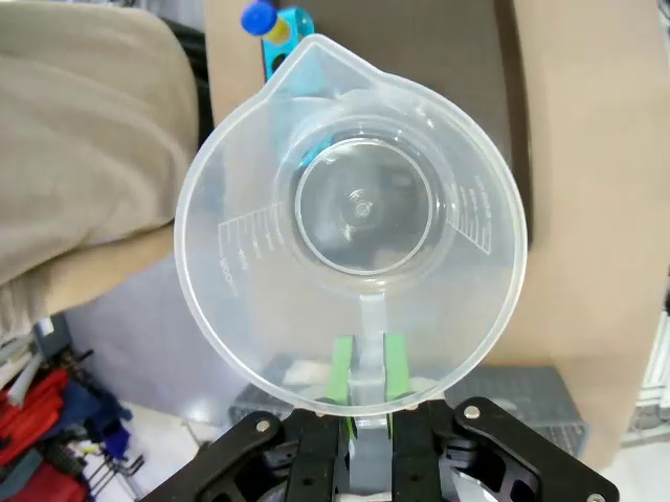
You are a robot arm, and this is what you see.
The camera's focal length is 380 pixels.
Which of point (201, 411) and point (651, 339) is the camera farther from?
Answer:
point (201, 411)
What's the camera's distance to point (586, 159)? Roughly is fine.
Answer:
36 centimetres
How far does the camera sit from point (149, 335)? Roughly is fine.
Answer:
195 centimetres
